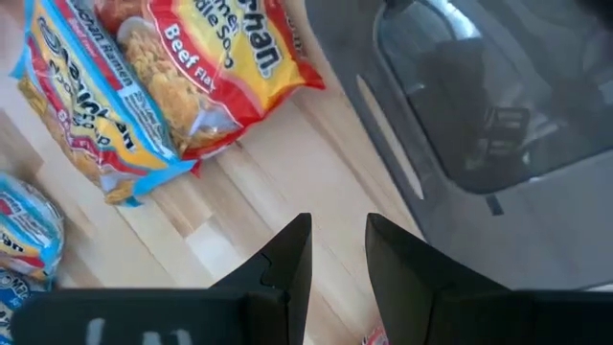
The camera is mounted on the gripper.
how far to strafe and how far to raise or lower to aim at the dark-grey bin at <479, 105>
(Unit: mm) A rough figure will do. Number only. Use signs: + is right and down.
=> (+79, -32)
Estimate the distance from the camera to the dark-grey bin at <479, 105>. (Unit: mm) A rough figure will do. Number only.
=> 164
